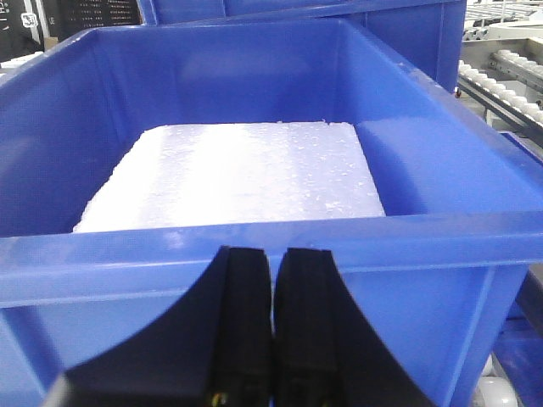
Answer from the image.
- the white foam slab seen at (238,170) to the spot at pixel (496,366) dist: 0.261 m
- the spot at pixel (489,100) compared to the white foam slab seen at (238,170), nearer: The white foam slab seen at (238,170)
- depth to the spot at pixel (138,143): 0.467 m
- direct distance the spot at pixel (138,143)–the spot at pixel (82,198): 0.088 m
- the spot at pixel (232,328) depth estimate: 0.083 m
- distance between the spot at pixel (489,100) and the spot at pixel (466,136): 0.723 m
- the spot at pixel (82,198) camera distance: 0.469 m
